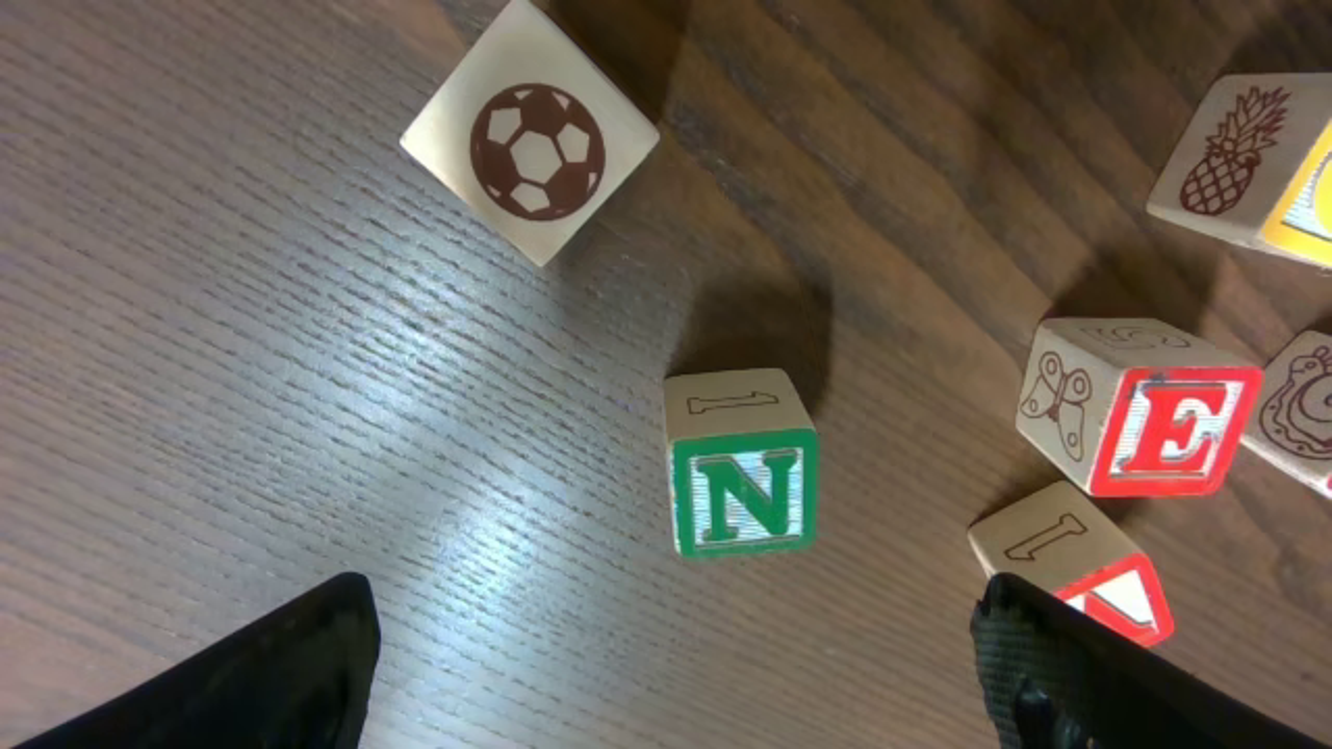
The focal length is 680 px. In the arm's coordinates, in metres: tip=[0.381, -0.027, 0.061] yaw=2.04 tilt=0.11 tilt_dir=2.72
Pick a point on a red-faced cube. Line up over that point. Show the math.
Red-faced cube: pixel (1047, 539)
Going straight down, the gripper lands at: (642, 403)
Error right in the image: about 0.098 m
Error up in the image: about -0.031 m
Image right, in the arm's axes = (cos(yaw), sin(yaw)) = (cos(2.04), sin(2.04)) = (-0.452, 0.892)
Image up, in the arm's axes = (-sin(yaw), cos(yaw)) = (-0.892, -0.452)
Move = error right * image right + error up * image up = 0.098 * (-0.452, 0.892) + (-0.031) * (-0.892, -0.452) = (-0.017, 0.101) m
Goal = tip + move = (0.381, -0.027) + (-0.017, 0.101) = (0.364, 0.074) m
Length of the move = sqrt((-0.017)^2 + 0.101^2) = 0.102 m
Lined up already (within 0.02 m)? 0.102 >= 0.02, so no
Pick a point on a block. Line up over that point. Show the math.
Block: pixel (529, 134)
Going straight down, the gripper lands at: (642, 403)
Error right in the image: about -0.019 m
Error up in the image: about 0.062 m
Image right, in the arm's axes = (cos(yaw), sin(yaw)) = (cos(2.04), sin(2.04)) = (-0.452, 0.892)
Image up, in the arm's axes = (-sin(yaw), cos(yaw)) = (-0.892, -0.452)
Move = error right * image right + error up * image up = -0.019 * (-0.452, 0.892) + 0.062 * (-0.892, -0.452) = (-0.047, -0.045) m
Goal = tip + move = (0.381, -0.027) + (-0.047, -0.045) = (0.334, -0.072) m
Length of the move = sqrt((-0.047)^2 + (-0.045)^2) = 0.065 m
Lined up already (within 0.02 m)? 0.065 >= 0.02, so no
